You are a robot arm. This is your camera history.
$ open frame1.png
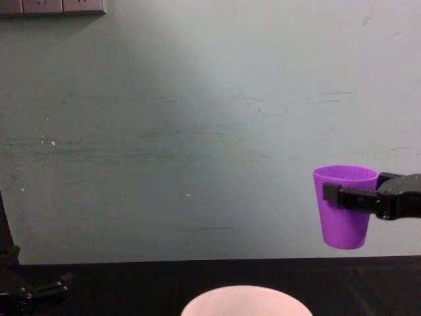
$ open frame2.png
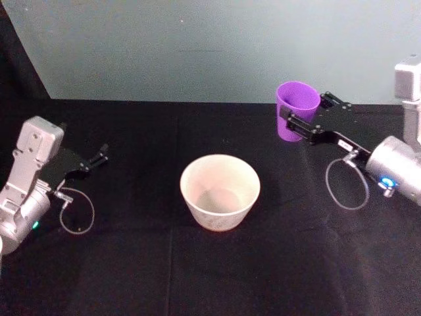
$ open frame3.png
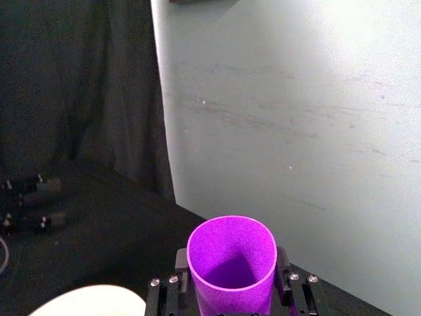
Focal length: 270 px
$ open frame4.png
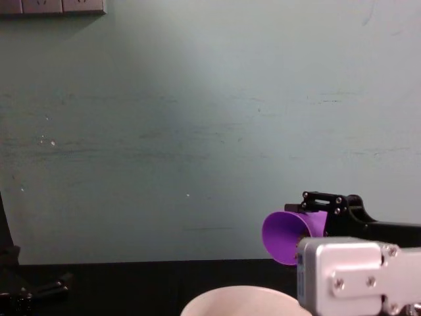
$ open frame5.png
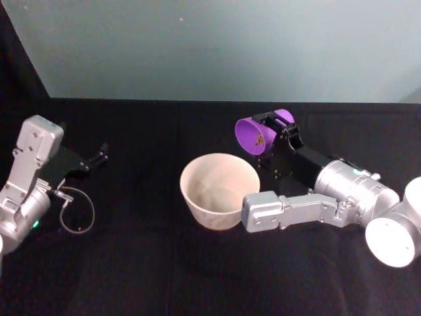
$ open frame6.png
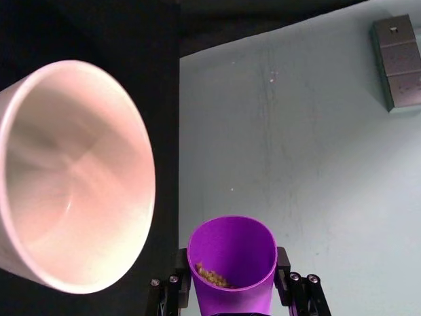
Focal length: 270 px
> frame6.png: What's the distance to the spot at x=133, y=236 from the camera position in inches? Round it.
8in
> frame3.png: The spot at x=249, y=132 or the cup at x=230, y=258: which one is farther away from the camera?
the spot at x=249, y=132
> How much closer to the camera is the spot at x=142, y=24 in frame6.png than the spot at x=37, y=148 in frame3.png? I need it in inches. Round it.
15in
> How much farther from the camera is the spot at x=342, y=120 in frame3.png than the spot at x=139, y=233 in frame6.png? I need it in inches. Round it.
16in
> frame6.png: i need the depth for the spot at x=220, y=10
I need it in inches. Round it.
31in
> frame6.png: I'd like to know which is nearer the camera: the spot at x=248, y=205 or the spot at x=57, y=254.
the spot at x=57, y=254
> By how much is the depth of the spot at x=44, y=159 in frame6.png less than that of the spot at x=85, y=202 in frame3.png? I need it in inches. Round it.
16in
